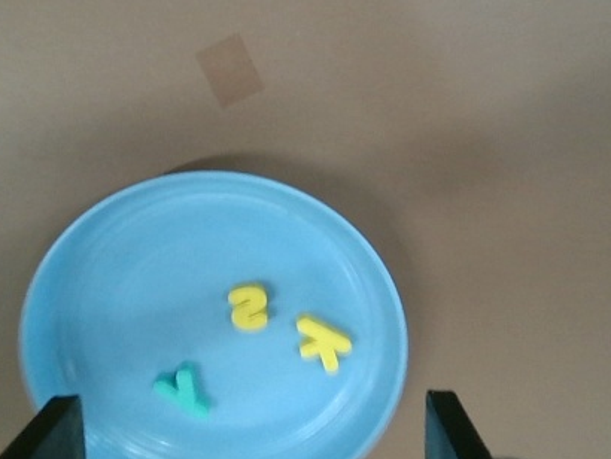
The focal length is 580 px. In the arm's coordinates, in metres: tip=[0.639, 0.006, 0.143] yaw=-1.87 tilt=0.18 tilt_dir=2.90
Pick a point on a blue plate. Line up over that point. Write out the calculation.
Blue plate: at (88, 268)
Going straight down, the gripper lands at: (270, 233)
Offset right in the image ≈ -0.094 m
Offset up in the image ≈ -0.015 m
Image right, in the arm's axes = (cos(yaw), sin(yaw)) = (cos(-1.87), sin(-1.87)) = (-0.295, -0.956)
Image up, in the arm's axes = (-sin(yaw), cos(yaw)) = (0.956, -0.295)
Move = offset right × image right + offset up × image up = -0.094 × (-0.295, -0.956) + (-0.015) × (0.956, -0.295) = (0.013, 0.094) m
New position = tip + move = (0.639, 0.006) + (0.013, 0.094) = (0.652, 0.100) m
Length of the move = √(0.013² + 0.094²) = 0.095 m
Lined up before moving (within 0.02 m)? 0.095 ≥ 0.02, so no
